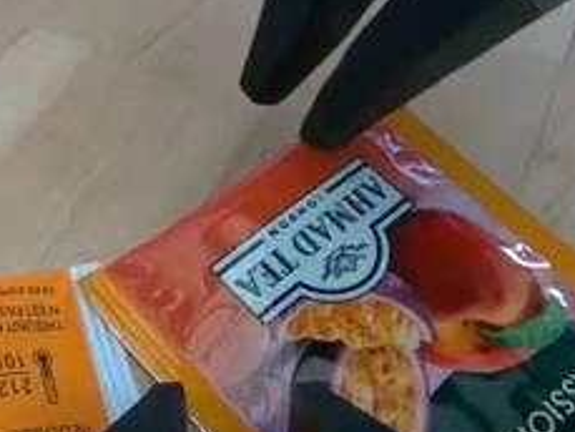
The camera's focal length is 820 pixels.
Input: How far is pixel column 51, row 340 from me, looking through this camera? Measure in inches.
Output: 4 inches
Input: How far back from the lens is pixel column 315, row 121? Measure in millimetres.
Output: 132 millimetres
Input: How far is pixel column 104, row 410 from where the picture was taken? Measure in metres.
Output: 0.10 metres
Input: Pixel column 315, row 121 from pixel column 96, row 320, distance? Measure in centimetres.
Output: 5 centimetres
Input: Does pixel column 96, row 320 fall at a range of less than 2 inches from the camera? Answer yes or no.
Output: No
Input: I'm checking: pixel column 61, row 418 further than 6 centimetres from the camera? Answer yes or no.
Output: Yes
